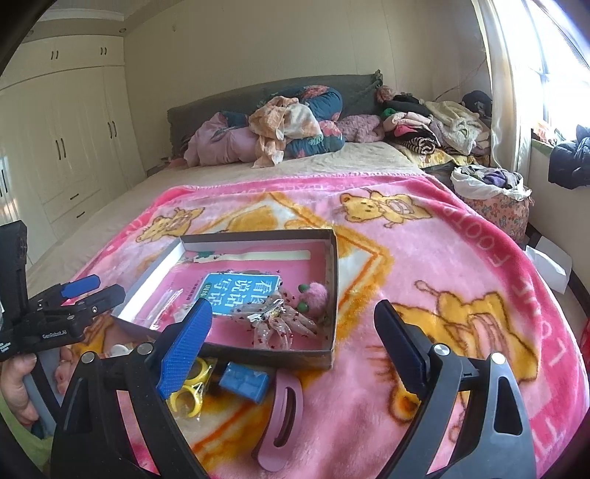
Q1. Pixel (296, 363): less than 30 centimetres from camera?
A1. Yep

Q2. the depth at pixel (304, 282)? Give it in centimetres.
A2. Looks like 31.9 centimetres.

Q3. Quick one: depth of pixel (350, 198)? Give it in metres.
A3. I'd say 0.563 metres.

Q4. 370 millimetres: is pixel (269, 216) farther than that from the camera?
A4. Yep

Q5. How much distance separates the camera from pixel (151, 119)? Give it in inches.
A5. About 82.7 inches from the camera.

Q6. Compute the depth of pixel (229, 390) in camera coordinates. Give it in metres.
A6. Pixel (229, 390) sits about 0.173 metres away.

